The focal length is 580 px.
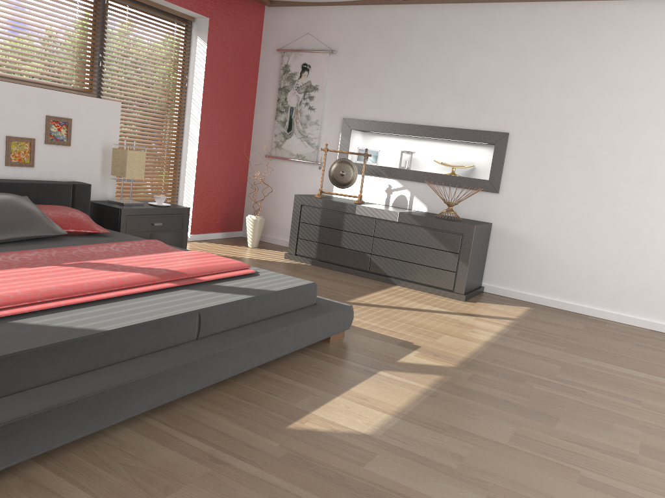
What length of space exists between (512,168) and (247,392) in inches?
132

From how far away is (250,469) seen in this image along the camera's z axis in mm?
1796

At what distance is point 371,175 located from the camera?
5.49m

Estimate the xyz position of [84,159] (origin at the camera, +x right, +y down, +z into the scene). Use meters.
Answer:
(-1.88, -0.68, 4.37)

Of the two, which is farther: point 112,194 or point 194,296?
point 112,194

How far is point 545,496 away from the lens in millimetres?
1861

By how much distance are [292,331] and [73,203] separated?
2324 mm

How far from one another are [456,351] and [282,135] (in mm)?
3437

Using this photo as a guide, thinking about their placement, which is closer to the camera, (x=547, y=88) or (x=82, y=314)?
(x=82, y=314)

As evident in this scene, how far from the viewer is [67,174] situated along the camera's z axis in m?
4.27

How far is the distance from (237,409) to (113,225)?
2.55 metres

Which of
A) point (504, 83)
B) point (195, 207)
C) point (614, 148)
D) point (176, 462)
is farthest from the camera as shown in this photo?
point (195, 207)

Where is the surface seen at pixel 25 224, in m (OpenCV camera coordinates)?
(-1.70, -0.14, 3.19)

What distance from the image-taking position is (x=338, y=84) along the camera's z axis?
18.4 feet

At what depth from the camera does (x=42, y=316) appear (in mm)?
2033

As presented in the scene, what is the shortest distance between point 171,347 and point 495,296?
11.0 feet

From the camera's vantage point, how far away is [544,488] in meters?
1.91

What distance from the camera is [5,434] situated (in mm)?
1533

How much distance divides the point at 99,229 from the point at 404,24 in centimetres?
326

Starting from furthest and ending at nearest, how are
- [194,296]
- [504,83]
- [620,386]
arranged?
[504,83], [620,386], [194,296]

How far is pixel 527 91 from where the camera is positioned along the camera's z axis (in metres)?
4.72

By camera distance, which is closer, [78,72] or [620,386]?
[620,386]

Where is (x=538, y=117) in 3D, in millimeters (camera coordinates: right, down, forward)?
(1681, -1072, 4696)
